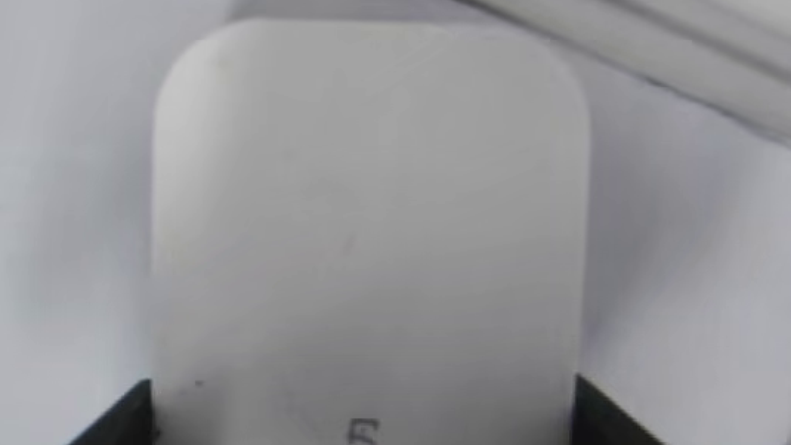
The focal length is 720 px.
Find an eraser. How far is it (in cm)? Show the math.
Position in the image: (368, 317)
Endpoints: (157, 336), (576, 344)
Size in the image = √((576 - 157)² + (344 - 336)²) = 419 px
Actual size ≈ 6.0 cm
Distance from the camera = focal length · actual size / size in the image = 720 · 6.0 / 419 = 10.3 cm
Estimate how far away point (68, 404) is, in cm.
16.5
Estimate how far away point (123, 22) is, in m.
0.150
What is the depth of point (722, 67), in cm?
16.5
